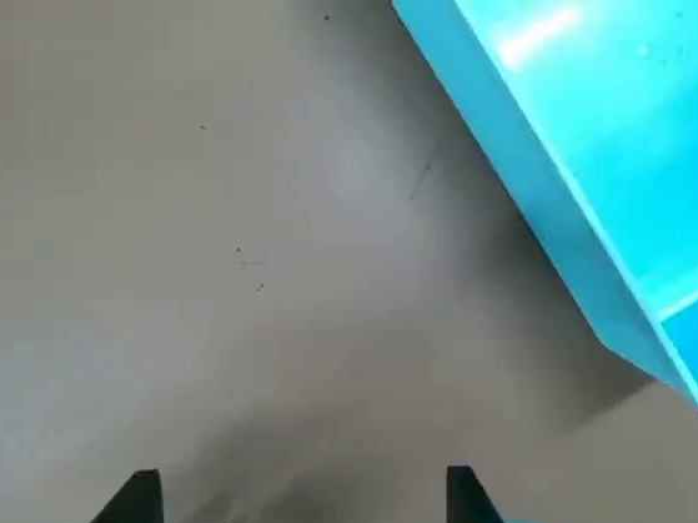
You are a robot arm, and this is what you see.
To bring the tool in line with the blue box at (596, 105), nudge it right.
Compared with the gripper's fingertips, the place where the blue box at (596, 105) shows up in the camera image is higher.
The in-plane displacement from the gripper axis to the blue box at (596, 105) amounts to 6.5 inches to the right and 6.2 inches up.
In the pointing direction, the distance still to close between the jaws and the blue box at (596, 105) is 6.1 inches.
